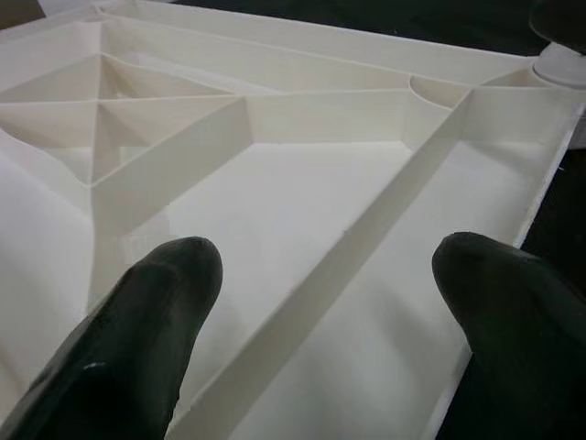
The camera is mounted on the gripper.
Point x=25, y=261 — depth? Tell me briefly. Point x=25, y=261 lies at roughly 6.6 in from the camera.
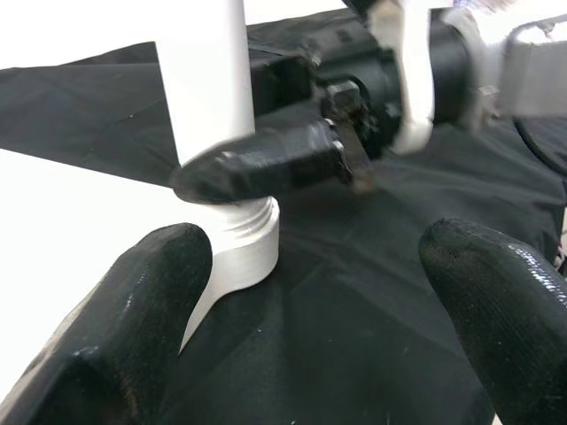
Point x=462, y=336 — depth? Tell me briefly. Point x=462, y=336 lies at roughly 3.2 in from the camera.
